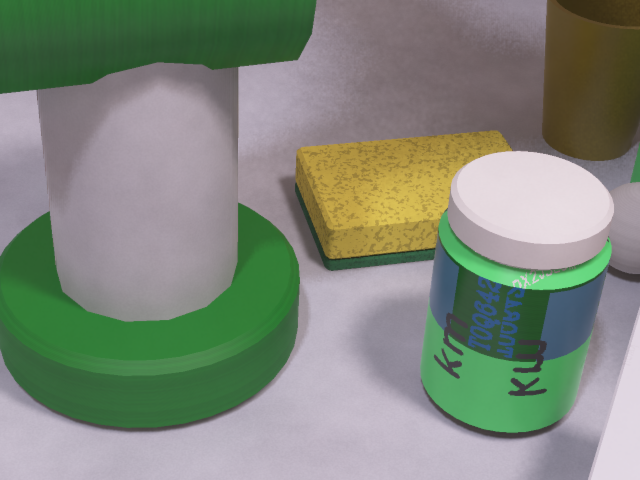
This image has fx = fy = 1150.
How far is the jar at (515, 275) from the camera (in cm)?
44.2
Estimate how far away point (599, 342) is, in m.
0.50
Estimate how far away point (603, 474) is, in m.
0.33
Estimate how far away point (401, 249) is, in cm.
53.3
